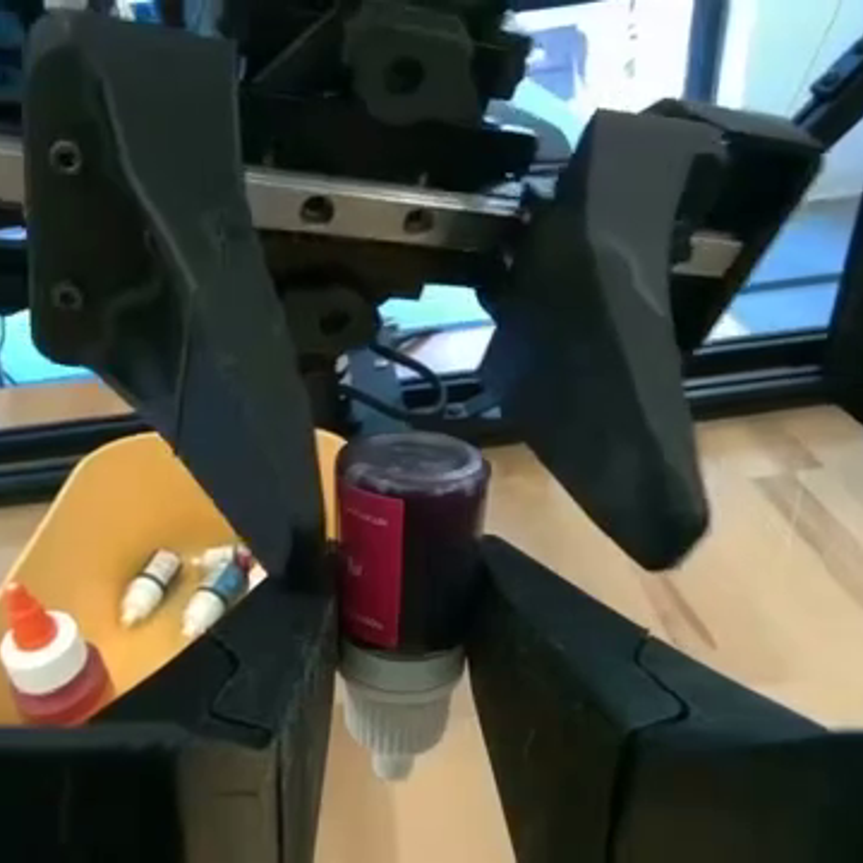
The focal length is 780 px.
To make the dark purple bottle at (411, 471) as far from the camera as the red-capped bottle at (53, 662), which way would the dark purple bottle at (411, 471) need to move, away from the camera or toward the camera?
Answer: away from the camera
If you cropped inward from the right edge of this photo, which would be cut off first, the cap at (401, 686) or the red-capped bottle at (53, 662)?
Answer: the cap
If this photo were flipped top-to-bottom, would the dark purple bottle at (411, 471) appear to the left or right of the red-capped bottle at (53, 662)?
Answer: right
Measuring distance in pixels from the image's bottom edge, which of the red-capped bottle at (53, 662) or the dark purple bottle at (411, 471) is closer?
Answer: the red-capped bottle
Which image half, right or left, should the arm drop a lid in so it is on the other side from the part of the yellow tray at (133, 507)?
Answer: right
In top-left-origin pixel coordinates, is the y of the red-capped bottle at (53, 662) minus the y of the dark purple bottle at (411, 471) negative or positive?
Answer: positive
